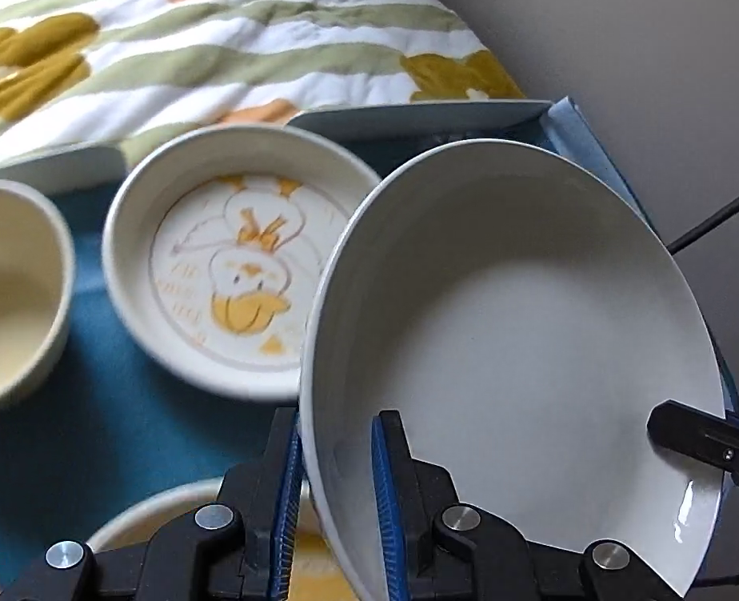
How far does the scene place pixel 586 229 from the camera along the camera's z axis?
0.571ft

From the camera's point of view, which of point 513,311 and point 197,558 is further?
point 513,311

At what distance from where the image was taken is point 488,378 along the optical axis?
0.482ft

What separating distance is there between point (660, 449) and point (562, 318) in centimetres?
7.1

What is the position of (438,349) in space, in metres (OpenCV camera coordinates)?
(0.020, 0.014, 0.140)

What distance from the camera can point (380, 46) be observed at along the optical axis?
2.195 ft

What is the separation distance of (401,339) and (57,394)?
0.166 metres

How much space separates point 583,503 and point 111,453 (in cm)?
19.4

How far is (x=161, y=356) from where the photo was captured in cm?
19.6

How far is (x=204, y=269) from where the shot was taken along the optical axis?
24.2 cm

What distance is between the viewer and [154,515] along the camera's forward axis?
0.554ft

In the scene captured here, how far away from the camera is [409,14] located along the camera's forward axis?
0.733 meters

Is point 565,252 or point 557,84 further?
point 557,84

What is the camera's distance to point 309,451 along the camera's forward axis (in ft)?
0.316

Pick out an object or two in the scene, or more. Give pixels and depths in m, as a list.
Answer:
- teal cloth (146, 386): 0.209 m
- tilted white plate (505, 353): 0.153 m

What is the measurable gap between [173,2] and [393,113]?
0.492m

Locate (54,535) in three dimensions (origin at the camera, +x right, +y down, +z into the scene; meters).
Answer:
(-0.136, 0.104, 0.163)

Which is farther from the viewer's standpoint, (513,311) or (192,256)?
(192,256)
